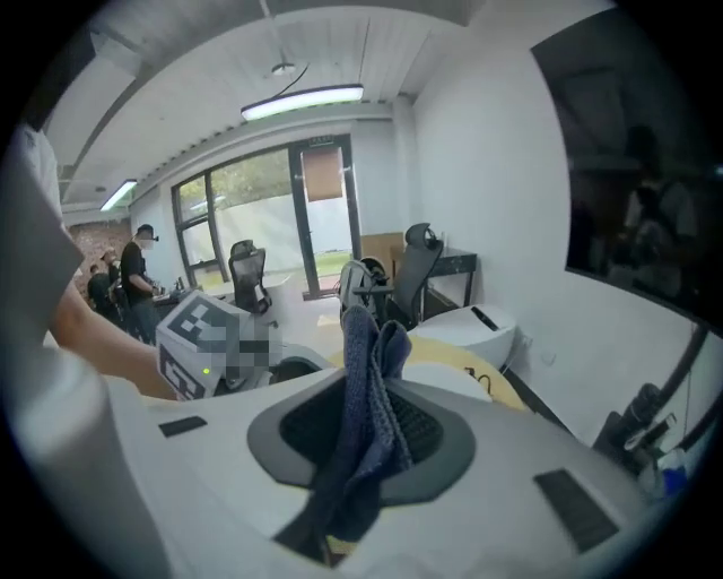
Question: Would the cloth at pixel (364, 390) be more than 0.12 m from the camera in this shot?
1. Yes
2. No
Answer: 2. No

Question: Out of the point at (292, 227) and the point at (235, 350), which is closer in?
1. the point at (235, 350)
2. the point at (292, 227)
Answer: 1. the point at (235, 350)

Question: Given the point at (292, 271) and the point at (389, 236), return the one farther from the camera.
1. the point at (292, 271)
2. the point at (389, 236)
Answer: 1. the point at (292, 271)

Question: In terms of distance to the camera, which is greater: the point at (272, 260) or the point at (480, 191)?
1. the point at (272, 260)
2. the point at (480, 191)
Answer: 1. the point at (272, 260)

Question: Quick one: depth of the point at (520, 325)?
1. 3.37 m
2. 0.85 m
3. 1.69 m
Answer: 2. 0.85 m

